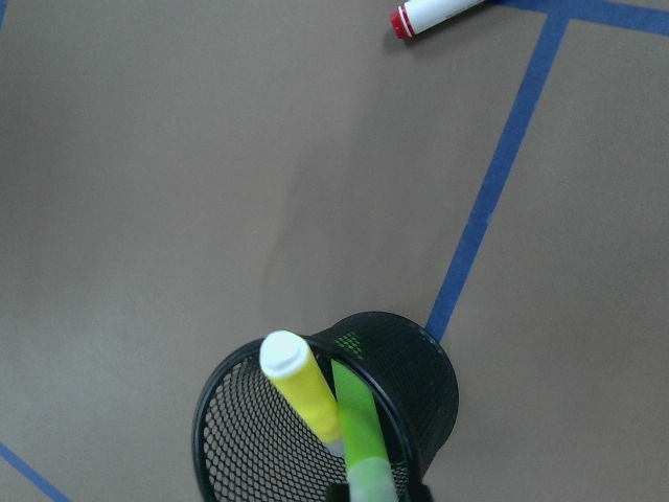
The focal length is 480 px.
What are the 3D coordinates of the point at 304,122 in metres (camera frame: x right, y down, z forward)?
(-0.017, -0.072, 0.274)

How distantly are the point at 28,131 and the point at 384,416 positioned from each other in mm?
346

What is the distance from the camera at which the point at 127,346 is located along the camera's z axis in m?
0.328

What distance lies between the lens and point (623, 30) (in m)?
0.212

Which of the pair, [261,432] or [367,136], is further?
[367,136]

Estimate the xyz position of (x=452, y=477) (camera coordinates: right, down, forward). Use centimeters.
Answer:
(5.9, 11.6, 24.4)

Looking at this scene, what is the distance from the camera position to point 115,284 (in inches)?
13.04

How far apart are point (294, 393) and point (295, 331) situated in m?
0.122

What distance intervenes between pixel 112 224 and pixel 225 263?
0.096 m

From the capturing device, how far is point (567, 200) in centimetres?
22.2

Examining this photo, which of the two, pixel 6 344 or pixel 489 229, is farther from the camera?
pixel 6 344

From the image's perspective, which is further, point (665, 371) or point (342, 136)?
point (342, 136)

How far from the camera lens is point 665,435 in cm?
20.9

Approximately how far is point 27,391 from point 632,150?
42.7cm

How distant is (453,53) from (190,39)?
0.545ft

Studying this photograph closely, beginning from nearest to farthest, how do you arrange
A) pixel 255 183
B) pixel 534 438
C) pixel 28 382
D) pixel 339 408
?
pixel 339 408
pixel 534 438
pixel 255 183
pixel 28 382

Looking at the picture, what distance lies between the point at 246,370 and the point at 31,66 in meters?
0.309

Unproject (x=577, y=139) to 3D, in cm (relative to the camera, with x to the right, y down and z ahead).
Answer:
(11.1, -5.0, 22.0)

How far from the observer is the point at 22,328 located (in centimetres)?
36.9

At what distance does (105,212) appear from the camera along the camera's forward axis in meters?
0.334

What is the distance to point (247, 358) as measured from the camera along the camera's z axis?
186 mm

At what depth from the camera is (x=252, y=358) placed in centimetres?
19.4

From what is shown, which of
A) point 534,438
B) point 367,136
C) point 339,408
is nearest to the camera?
point 339,408
